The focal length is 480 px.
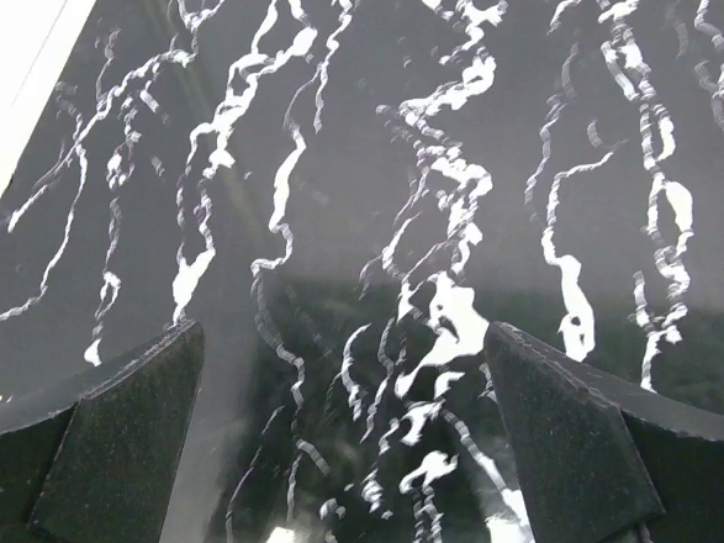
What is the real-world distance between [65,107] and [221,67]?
0.092 metres

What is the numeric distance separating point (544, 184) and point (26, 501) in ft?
0.783

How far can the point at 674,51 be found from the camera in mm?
282

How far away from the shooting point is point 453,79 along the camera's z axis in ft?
0.904

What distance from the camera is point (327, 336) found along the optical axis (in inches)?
8.34

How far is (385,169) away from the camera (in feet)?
0.820

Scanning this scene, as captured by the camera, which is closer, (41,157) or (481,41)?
(41,157)

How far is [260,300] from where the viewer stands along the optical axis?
8.65 inches

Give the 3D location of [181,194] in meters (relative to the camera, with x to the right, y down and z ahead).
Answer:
(-0.093, -0.040, 0.246)

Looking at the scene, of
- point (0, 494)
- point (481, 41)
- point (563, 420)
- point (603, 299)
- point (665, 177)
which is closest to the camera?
point (0, 494)

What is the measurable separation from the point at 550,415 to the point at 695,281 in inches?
6.26

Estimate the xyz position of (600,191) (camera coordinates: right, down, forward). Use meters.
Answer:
(0.119, -0.040, 0.242)

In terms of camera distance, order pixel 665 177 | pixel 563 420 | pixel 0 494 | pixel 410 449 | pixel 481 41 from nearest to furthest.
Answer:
1. pixel 0 494
2. pixel 563 420
3. pixel 410 449
4. pixel 665 177
5. pixel 481 41

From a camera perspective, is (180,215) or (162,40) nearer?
(180,215)

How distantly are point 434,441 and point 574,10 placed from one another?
0.273 m

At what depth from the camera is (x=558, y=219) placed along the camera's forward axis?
0.235 metres

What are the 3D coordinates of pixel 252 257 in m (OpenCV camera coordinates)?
(-0.052, -0.007, 0.229)

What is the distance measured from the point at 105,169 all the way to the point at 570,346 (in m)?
0.247

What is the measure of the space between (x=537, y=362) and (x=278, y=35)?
0.857 feet

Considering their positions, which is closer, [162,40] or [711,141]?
[711,141]

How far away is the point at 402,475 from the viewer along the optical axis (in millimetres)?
187

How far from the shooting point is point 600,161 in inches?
9.83

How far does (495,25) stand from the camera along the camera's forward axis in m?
0.294
